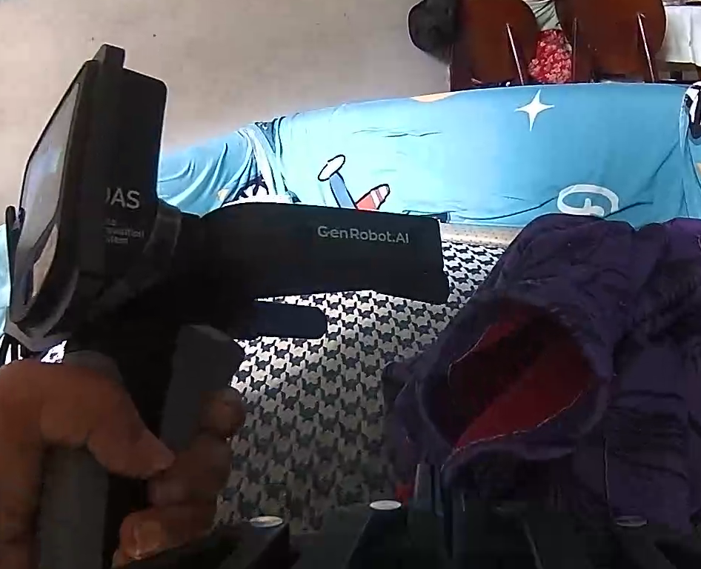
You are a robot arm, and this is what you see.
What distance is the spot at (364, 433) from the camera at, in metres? About 0.365 m.
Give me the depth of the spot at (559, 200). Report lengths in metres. About 0.584 m.
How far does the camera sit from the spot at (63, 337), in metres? About 0.167 m.
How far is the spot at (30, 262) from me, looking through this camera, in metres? About 0.165 m.
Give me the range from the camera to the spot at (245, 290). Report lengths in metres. About 0.184 m.
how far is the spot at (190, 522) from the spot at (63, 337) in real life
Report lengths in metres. About 0.074 m.
